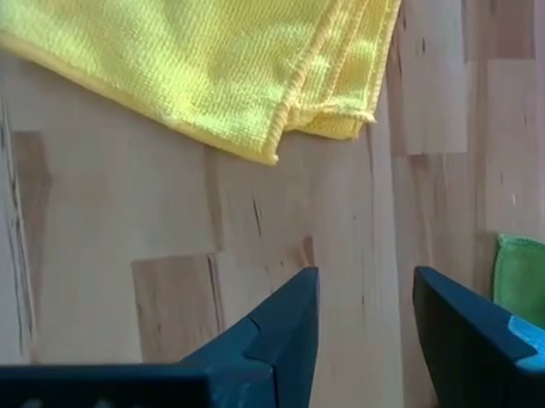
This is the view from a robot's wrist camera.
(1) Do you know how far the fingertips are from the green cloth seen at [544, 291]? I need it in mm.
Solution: 156
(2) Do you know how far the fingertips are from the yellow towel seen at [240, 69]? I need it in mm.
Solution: 129
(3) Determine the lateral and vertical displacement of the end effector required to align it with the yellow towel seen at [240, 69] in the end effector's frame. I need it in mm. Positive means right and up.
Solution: -55, 56
